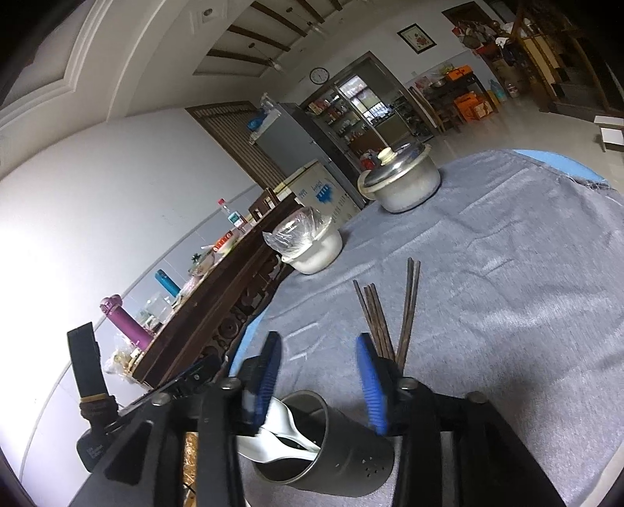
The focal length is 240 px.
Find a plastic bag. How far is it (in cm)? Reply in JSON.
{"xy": [293, 236], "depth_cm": 59.6}
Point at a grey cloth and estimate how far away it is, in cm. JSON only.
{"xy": [518, 249], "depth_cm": 21.7}
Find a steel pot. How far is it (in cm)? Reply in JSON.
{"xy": [406, 178], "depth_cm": 46.9}
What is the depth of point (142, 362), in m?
0.41
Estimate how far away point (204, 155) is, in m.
2.15
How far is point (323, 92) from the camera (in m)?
3.65
